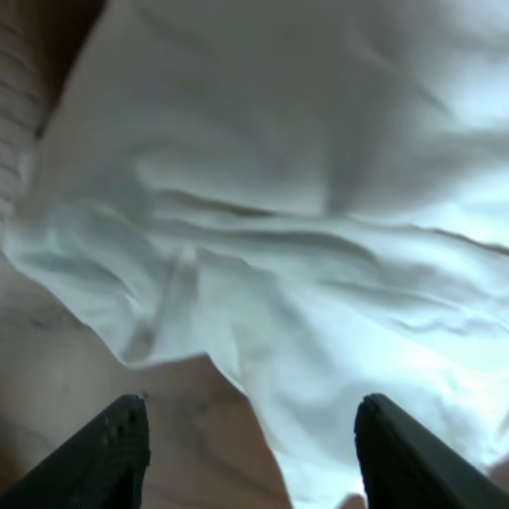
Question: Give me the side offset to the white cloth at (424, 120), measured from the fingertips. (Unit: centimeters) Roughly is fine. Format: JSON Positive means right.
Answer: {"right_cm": 5}

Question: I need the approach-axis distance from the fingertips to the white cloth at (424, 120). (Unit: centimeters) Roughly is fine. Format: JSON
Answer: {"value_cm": 7}

